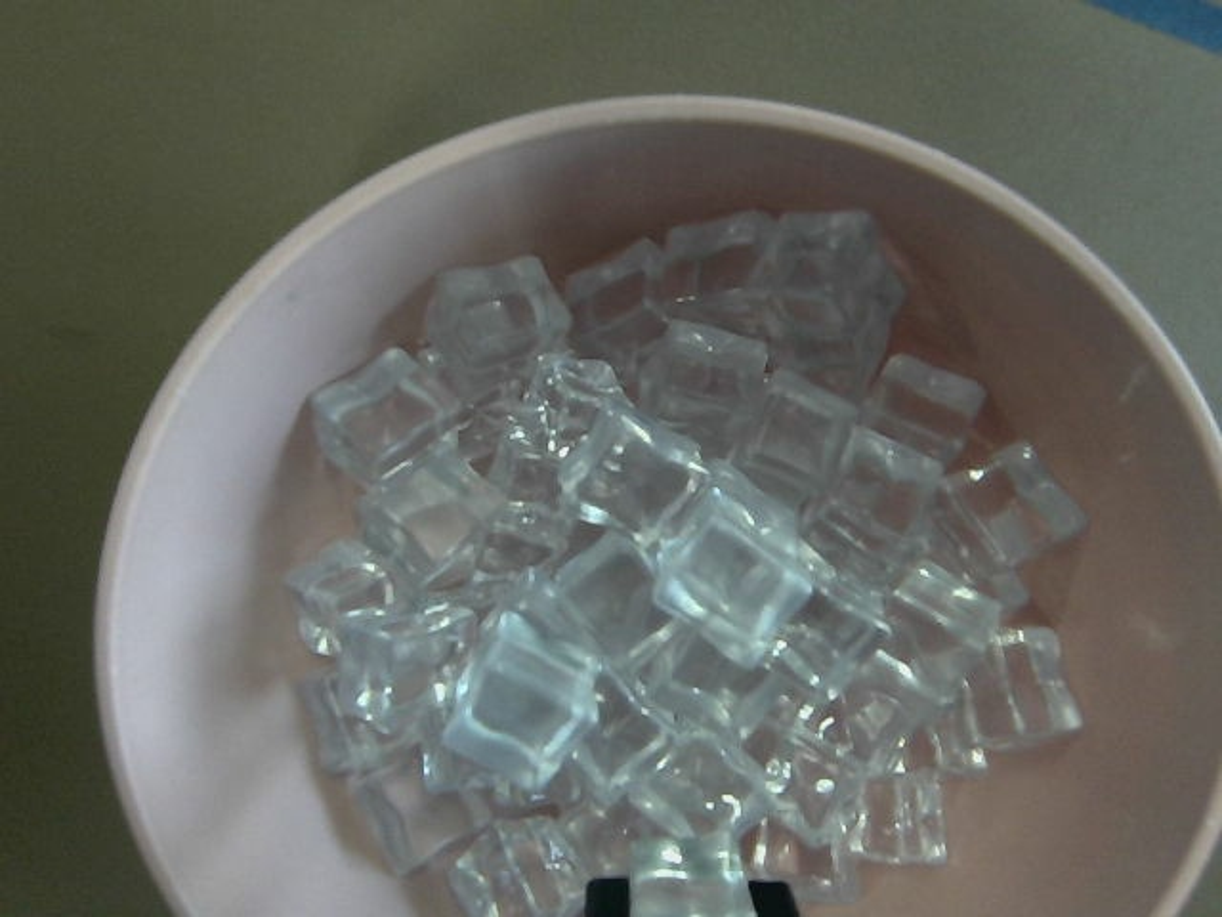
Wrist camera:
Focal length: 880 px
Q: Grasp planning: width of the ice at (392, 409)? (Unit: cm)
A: 2.9 cm
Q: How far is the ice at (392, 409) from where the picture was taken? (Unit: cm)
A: 19.3 cm
